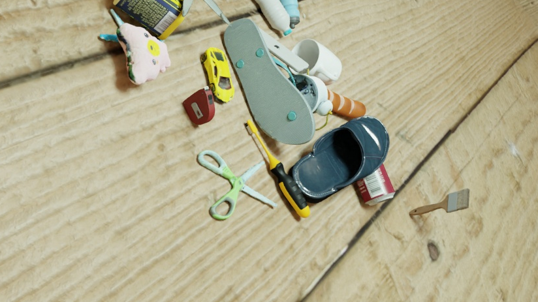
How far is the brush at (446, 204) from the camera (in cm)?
123.5
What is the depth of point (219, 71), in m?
1.056
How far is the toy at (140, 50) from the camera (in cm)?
94.4
